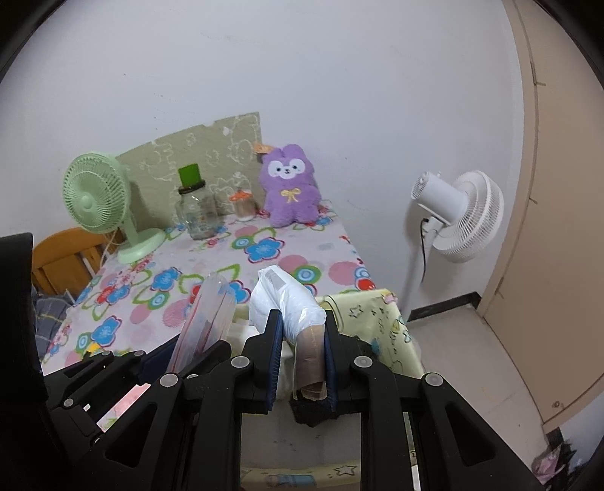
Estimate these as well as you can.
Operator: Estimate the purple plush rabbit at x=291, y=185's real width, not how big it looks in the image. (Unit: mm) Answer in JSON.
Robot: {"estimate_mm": 130}
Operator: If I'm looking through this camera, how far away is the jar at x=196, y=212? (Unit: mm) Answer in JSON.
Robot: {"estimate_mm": 517}
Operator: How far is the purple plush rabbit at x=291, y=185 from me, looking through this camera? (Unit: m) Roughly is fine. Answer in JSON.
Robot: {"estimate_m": 0.53}
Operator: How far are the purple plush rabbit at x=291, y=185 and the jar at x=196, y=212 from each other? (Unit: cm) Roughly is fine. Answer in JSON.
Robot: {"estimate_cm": 24}
